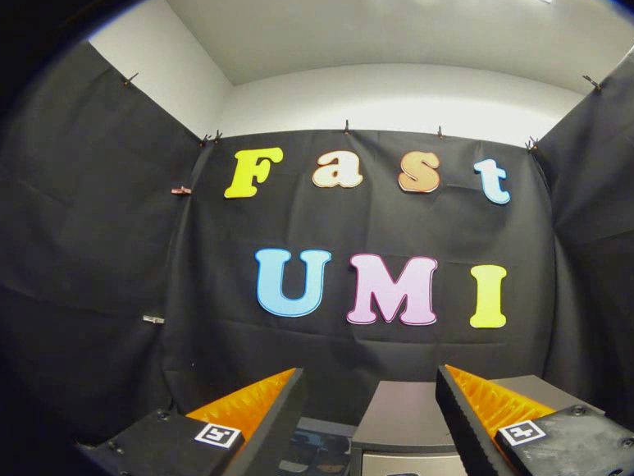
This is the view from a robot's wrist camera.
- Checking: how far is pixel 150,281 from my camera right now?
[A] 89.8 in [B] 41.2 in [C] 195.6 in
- B
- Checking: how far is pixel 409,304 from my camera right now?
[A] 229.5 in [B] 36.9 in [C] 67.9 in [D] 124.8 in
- B
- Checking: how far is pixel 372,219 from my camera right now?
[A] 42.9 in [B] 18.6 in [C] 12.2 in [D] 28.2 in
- A
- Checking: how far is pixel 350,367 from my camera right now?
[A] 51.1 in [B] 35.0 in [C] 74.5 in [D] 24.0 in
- B
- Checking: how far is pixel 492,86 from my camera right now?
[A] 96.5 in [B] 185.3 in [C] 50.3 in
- C
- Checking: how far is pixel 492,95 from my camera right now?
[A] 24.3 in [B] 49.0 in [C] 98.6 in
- B
